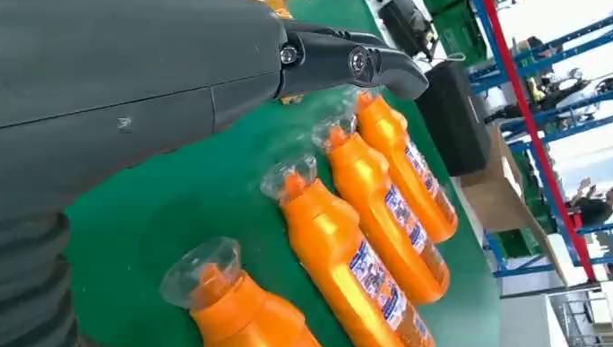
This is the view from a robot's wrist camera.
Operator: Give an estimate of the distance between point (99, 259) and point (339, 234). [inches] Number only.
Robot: 7.9
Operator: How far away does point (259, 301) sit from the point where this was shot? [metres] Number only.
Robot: 0.281
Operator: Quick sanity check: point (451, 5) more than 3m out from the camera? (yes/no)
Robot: no
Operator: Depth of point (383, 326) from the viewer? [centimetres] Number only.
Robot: 38.5
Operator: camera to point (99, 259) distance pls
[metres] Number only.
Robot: 0.266
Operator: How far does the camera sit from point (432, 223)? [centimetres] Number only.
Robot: 56.8
